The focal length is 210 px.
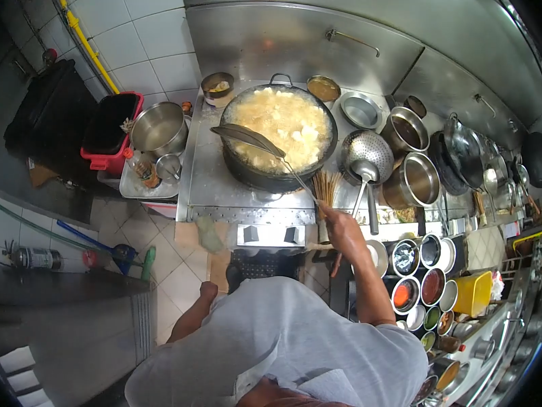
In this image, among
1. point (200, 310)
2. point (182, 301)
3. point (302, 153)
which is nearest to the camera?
point (200, 310)

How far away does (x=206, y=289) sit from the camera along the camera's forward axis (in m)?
0.695

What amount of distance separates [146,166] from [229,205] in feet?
1.227

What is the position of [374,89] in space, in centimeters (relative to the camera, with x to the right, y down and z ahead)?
(65.6, -69.2, 103.8)

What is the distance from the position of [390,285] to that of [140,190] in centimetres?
114.4

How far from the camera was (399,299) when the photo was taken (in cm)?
66.9

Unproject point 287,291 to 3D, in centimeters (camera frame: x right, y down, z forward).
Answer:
(3.7, 18.4, 40.6)

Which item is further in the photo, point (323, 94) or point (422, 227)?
point (323, 94)

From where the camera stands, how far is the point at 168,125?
930 millimetres

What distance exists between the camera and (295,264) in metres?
1.410

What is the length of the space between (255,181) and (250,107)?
0.299 m

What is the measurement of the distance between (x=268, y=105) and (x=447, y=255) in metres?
1.076

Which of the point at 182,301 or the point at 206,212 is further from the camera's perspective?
the point at 182,301

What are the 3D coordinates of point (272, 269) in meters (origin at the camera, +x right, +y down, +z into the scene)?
(0.011, 0.455, 1.395)

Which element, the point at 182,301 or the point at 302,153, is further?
the point at 182,301

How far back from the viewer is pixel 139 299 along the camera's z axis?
38.81 inches

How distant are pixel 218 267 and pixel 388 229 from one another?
3.605 ft

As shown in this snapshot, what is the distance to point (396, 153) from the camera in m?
0.783

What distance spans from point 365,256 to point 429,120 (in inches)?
54.24

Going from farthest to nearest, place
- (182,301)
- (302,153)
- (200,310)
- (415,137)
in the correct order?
1. (182,301)
2. (415,137)
3. (302,153)
4. (200,310)

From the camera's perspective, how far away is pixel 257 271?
1.380 m

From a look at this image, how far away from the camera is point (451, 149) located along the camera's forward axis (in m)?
0.845

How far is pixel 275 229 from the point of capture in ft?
2.542
